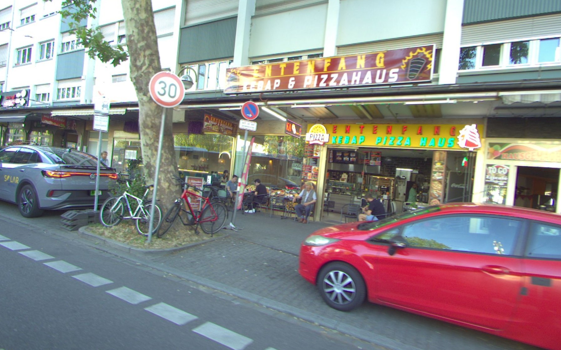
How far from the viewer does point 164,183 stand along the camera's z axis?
6.11 meters

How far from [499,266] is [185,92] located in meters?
5.19

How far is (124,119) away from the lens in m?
15.0

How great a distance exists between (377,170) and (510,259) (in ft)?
37.8

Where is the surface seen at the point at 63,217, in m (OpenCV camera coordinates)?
(-5.23, 0.98, 7.36)

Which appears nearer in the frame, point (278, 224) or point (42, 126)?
point (278, 224)

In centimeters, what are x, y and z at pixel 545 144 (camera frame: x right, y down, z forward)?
(633, -70, 750)

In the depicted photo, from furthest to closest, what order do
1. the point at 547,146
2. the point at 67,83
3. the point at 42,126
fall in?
the point at 42,126, the point at 67,83, the point at 547,146

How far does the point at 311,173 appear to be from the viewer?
1046 centimetres

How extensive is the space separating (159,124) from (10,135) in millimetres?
24338

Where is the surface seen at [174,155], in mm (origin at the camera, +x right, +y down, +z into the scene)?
(-2086, -379, 6080)

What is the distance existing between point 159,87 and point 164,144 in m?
1.03

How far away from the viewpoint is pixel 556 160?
24.2ft

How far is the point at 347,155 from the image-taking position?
1325cm

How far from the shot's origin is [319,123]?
1033 cm

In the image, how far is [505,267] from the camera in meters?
3.05

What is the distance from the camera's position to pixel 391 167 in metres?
14.8

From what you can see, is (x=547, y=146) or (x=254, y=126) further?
(x=254, y=126)

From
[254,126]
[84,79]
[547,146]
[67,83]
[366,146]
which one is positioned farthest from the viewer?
[67,83]

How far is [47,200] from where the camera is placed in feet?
21.8

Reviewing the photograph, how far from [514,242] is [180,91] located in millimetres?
5241

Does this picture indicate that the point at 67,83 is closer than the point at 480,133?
No

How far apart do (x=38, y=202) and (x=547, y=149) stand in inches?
461
